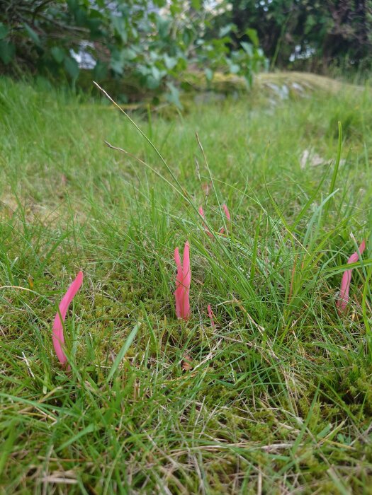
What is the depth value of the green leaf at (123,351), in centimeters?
It's 29.7 centimeters away.

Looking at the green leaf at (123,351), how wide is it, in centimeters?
0.3 centimeters wide.

